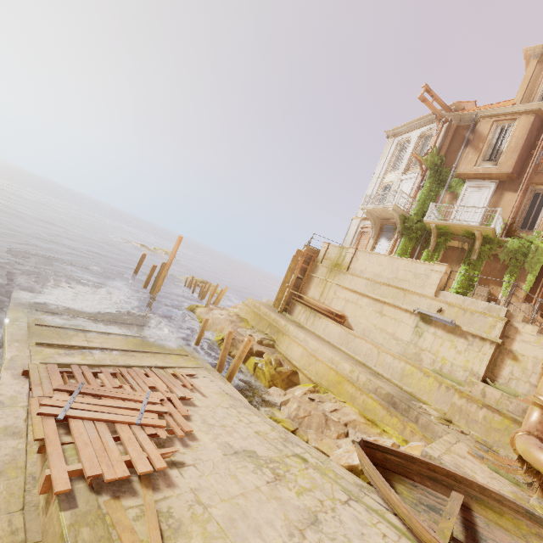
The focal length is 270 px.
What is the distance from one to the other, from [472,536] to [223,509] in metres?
4.87

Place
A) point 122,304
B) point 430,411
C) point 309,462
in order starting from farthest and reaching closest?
point 122,304, point 430,411, point 309,462

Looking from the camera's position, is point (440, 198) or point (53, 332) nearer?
point (53, 332)

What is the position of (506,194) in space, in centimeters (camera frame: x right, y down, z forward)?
(1385, -452, 1597)

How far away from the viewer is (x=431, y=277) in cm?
1223

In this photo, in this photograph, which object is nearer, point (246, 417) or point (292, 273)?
point (246, 417)

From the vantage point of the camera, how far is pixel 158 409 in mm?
6910

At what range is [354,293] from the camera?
1523 centimetres

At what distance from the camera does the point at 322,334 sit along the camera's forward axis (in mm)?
15742

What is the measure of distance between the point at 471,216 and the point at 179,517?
65.6 ft

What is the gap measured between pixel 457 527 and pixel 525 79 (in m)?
23.6

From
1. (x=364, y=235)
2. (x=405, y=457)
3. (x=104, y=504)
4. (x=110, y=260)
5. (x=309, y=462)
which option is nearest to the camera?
(x=104, y=504)

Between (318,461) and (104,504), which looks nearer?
(104,504)

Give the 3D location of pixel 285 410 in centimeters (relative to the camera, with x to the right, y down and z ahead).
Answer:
(56, 557, 1091)

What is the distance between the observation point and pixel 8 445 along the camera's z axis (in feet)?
16.6

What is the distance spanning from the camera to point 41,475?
455cm

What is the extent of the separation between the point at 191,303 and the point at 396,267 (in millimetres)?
20664

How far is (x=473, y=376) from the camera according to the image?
9.91 metres

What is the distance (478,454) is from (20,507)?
9876mm

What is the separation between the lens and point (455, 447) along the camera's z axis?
736 centimetres

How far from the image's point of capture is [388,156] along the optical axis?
23875mm

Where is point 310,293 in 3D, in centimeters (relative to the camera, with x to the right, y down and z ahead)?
(261, 149, 1795)

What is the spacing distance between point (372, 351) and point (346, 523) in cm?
868
